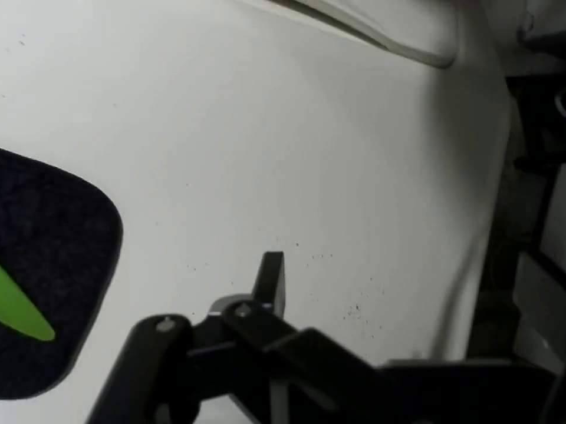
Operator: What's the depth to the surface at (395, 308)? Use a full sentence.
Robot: Along the camera's viewing axis, the surface at (395, 308) is 18.0in out.
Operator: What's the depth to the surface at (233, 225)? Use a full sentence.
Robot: Along the camera's viewing axis, the surface at (233, 225) is 15.0in out.
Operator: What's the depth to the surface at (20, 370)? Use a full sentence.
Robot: Along the camera's viewing axis, the surface at (20, 370) is 13.0in out.
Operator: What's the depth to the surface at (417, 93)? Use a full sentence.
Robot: Along the camera's viewing axis, the surface at (417, 93) is 17.3in out.
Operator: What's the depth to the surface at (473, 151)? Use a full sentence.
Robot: Along the camera's viewing axis, the surface at (473, 151) is 19.0in out.
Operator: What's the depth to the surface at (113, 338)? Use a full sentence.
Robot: Along the camera's viewing axis, the surface at (113, 338) is 14.0in out.
